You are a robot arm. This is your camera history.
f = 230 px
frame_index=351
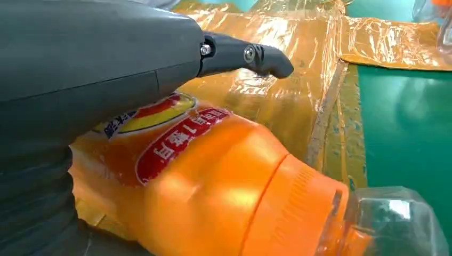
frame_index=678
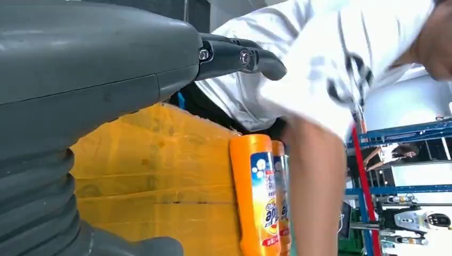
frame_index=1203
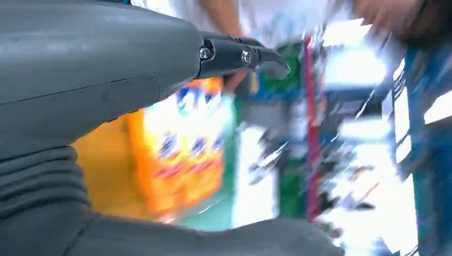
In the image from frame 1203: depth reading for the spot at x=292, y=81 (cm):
234
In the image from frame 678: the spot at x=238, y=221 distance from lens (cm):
45
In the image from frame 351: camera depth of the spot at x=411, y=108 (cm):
15
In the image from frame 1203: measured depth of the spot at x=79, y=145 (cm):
30
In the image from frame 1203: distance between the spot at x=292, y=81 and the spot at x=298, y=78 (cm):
6
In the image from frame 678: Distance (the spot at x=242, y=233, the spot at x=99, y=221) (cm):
26
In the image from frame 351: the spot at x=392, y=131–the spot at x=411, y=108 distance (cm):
3
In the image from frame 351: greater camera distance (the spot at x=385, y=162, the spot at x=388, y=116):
spot at x=388, y=116
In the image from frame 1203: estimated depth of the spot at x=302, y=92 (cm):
231
